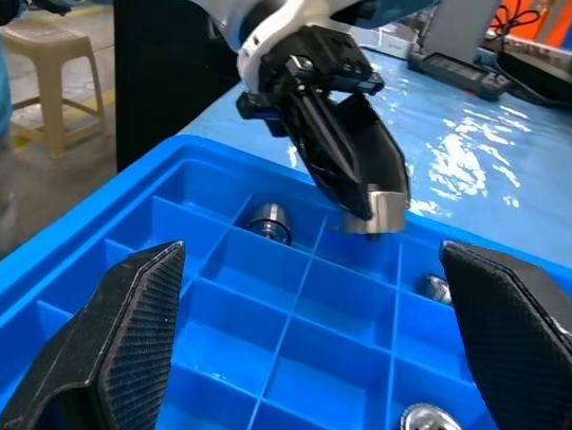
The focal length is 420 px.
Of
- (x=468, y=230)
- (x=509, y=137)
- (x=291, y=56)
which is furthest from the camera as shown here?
(x=509, y=137)

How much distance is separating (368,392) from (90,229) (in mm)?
165

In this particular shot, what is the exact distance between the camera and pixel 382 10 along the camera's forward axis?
204mm

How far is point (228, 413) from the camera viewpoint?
6.97 inches

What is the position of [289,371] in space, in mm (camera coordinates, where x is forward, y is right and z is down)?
(215, 1, 80)

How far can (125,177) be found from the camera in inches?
9.69

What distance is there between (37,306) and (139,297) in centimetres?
13.8

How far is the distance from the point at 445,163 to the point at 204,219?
36.5 cm

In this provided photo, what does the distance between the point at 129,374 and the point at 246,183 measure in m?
0.229

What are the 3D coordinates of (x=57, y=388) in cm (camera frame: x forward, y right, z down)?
(5.6, -3.2, 2.4)

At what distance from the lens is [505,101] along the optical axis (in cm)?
83.5

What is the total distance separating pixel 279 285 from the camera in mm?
257

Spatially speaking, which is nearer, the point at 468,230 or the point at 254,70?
the point at 254,70

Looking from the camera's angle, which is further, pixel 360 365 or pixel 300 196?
pixel 300 196

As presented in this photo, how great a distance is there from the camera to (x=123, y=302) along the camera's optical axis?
70 millimetres

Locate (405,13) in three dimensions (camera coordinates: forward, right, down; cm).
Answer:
(20.8, 5.9, -10.1)

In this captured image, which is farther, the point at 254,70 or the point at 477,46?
the point at 477,46

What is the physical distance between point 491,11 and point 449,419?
2.803 feet

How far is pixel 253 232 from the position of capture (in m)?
0.268

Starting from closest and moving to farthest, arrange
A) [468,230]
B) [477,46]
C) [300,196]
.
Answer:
[300,196] < [468,230] < [477,46]

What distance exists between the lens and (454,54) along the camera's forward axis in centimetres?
87.1

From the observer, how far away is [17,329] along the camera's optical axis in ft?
0.556
